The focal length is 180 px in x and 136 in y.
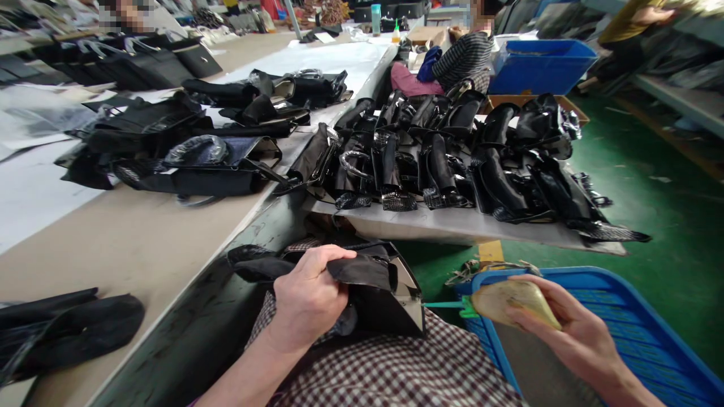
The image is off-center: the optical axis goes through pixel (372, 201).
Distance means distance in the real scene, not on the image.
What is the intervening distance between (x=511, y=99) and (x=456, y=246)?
1391 mm

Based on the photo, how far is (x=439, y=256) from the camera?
106.5 cm

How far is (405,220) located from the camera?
1.647ft

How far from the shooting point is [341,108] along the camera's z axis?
717 millimetres

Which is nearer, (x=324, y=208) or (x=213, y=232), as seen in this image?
(x=213, y=232)

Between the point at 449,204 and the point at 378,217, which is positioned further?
the point at 378,217

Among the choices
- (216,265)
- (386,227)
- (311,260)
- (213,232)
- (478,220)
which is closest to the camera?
(311,260)

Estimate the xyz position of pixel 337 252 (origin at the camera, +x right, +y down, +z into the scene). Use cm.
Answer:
(-4.1, 8.0, 20.9)

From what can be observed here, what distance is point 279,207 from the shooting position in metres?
0.450

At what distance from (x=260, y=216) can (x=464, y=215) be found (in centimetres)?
53.2

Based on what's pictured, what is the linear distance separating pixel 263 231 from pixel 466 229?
20.58 inches

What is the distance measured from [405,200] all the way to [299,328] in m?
0.381

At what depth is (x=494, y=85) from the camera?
129.1 centimetres

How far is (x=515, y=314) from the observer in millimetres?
202

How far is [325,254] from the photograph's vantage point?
196 mm

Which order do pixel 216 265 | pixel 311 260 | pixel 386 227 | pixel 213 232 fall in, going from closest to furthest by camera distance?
pixel 311 260 → pixel 216 265 → pixel 213 232 → pixel 386 227

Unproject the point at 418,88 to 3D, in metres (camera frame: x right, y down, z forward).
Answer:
(0.303, -0.993, 1.168)

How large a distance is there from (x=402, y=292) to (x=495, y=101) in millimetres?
1638

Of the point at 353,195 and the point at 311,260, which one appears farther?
the point at 353,195

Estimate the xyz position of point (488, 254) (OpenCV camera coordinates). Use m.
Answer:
(0.690, 0.418, 1.052)

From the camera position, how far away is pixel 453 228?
1.594ft

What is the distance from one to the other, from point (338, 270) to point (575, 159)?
202.0 centimetres

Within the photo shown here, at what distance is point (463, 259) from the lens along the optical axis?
103.0cm
